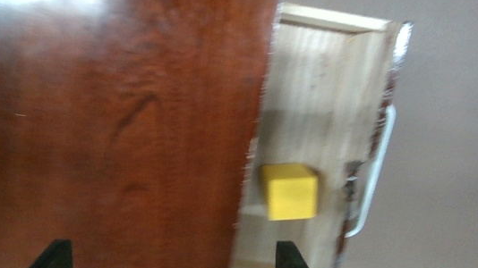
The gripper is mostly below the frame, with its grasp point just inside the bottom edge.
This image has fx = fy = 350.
Q: Along the line the hand is pointing, how far ahead of the fingertips does the yellow block @ [288, 184] lie?
A: 21.3 centimeters
Q: Does the yellow block @ [288, 184] lie left or right of the jaws?
A: Right
